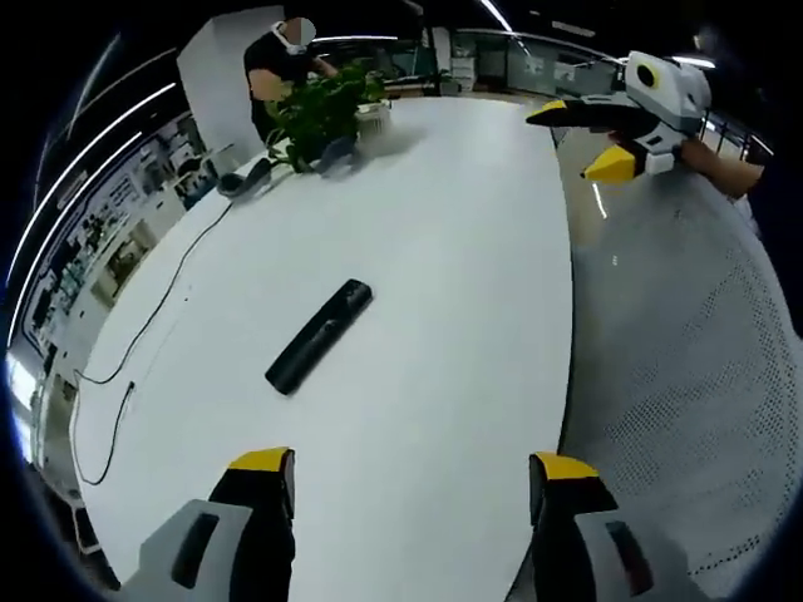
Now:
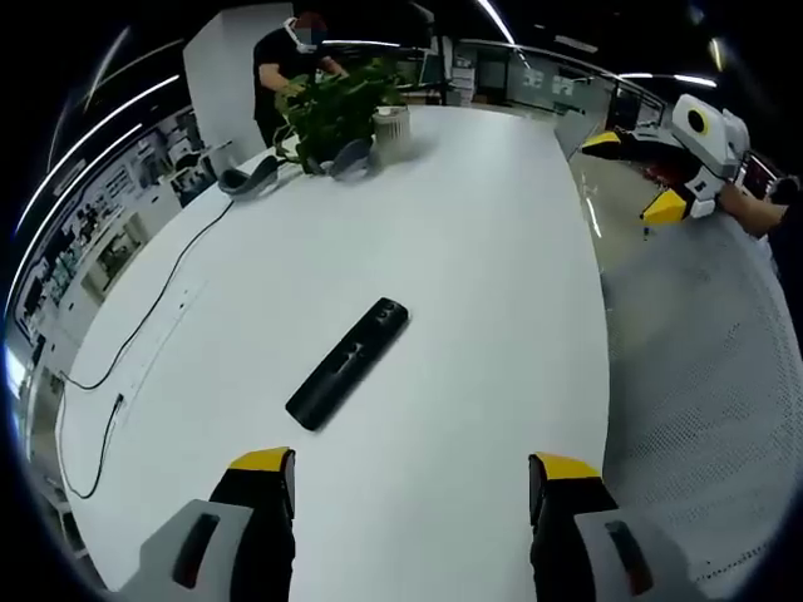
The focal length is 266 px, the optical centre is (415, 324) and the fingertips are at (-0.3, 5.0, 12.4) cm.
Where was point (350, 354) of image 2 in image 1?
[321, 327]
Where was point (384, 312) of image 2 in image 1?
[351, 291]
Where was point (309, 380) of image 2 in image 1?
[286, 352]
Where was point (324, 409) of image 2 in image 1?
[297, 375]
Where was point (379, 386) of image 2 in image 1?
[347, 363]
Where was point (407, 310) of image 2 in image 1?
[371, 289]
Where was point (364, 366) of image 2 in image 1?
[332, 336]
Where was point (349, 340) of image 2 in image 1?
[321, 316]
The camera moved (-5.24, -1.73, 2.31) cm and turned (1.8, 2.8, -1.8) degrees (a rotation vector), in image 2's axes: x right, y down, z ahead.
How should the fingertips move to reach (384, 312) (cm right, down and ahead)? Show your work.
Same point in image 1: (351, 291)
Lens distortion: small
With the camera's turn undone = (351, 291) rotated by (-1.8, -2.8, 1.8) degrees = (338, 297)
Shift in x = 338 − 384 = -46 px
Pixels from centre = 338 − 415 = -77 px
Depth = (focal length × move right − pixels from centre × move ahead) ÷ shift = (266 × (-5.24) − (-77) × 2.31) ÷ (-46) = (-1393.84 − (-177.87)) ÷ (-46) = -1215.97 ÷ (-46) = 26.4 cm
Right of the camera = (x − centre x) × depth ÷ focal length = (384 − 415) × 26.4 ÷ 266 = -3.1 cm
Down from the camera = (y − centre y) × depth ÷ focal length = (312 − 324) × 26.4 ÷ 266 = -1.2 cm
From the fingertips = (right, down, depth) − fingertips = (-3.1, -1.2, 26.4) − (-0.3, 5.0, 12.4) = (-2.8, -6.2, 14.0) cm
Between the fingers? no
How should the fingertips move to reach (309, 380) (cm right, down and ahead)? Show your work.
Same point in image 1: (286, 352)
Lens distortion: too large to triangulate
Estimated depth ≈ 22.5 cm
Right of the camera ≈ -9.7 cm
Down from the camera ≈ 5.1 cm
From the fingertips = (right, down, depth) − fingertips = (-9.7, 5.1, 22.5) − (-0.3, 5.0, 12.4) = (-9.4, 0.1, 10.1) cm
Between the fingers? no
